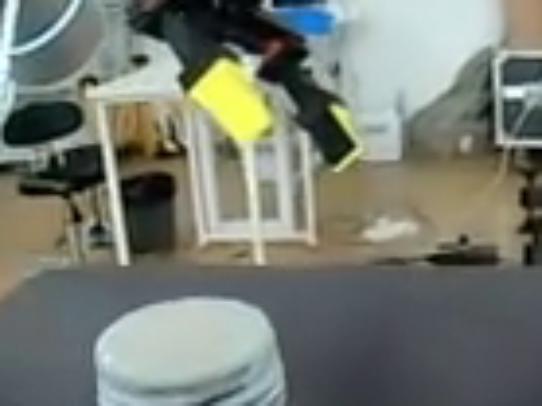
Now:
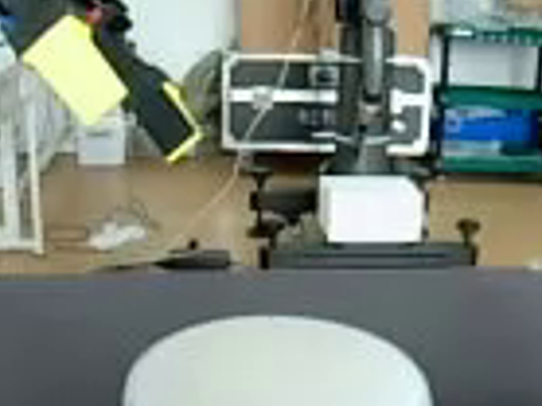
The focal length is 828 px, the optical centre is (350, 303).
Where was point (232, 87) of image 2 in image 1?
[503, 84]
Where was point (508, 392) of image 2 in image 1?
out of view
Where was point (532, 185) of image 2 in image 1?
out of view
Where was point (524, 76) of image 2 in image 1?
out of view
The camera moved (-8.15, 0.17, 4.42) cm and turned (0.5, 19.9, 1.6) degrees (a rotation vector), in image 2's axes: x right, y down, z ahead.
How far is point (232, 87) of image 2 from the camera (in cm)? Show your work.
Match in image 1: (503, 84)
Lens distortion: too large to triangulate
Depth ≈ 354.8 cm
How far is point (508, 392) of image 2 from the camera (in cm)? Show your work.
Match in image 1: out of view, so can't triangulate
Depth ≈ 50.7 cm
